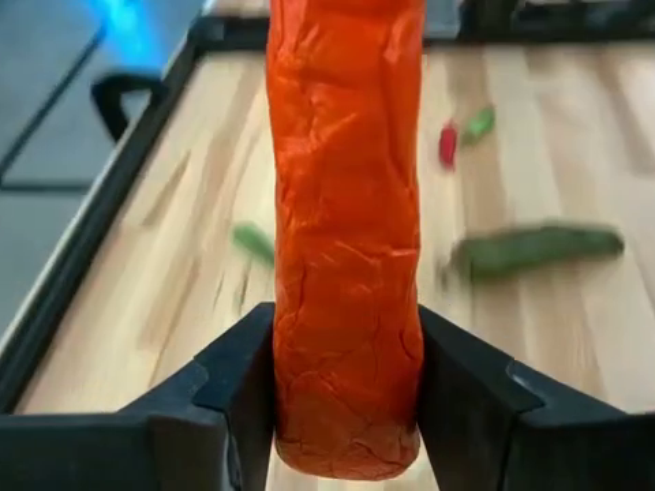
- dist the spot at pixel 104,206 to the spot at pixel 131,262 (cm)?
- 6.9 cm
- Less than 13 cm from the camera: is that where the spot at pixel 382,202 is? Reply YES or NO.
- YES
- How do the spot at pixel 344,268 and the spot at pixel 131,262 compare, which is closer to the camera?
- the spot at pixel 344,268
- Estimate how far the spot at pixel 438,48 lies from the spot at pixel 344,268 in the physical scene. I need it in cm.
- 53.6 cm
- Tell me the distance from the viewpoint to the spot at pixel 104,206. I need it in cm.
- 40.5 cm
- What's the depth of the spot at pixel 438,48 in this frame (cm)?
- 54.1 cm
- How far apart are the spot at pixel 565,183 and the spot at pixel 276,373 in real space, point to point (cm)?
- 38.9 cm
